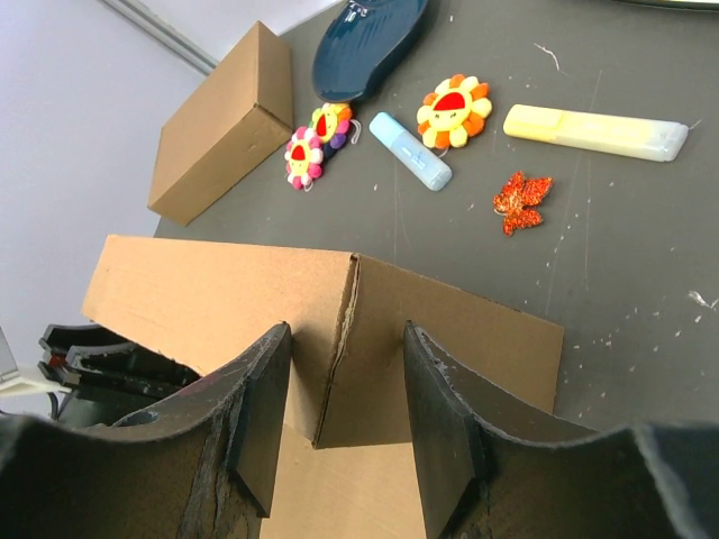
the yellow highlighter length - 12 cm
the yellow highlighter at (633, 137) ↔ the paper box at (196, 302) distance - 27 cm
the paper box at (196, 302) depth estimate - 20 cm
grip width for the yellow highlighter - 2 cm
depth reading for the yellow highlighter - 26 cm
